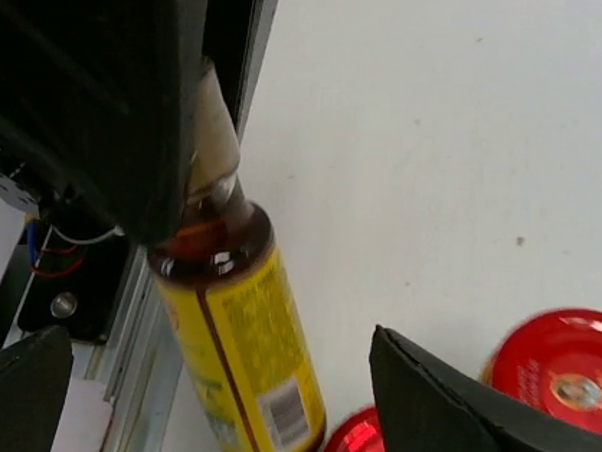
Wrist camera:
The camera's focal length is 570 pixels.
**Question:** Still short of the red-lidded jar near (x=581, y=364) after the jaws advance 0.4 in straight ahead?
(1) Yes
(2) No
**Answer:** 1

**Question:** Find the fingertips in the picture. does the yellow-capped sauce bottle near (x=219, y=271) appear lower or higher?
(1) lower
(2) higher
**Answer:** 2

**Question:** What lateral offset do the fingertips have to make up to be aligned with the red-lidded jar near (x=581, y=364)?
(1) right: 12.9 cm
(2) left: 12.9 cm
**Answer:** 1

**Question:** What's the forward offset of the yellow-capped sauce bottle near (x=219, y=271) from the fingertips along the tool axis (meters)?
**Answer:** 0.012 m

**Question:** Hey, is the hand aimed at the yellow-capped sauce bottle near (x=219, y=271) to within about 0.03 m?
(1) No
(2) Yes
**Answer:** 2

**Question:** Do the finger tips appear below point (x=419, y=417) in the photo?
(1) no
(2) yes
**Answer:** 1

